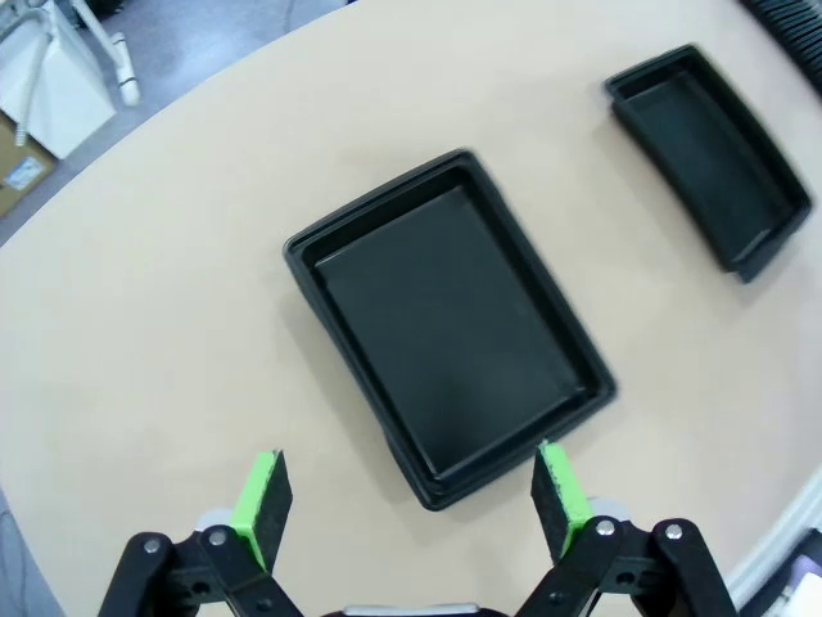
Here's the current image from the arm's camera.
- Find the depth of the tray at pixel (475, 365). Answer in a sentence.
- It's roughly 0.296m from the lens.
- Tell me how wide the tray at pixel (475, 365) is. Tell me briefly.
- Looks like 0.132m.
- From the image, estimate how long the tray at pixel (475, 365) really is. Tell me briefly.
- Roughly 0.187m.
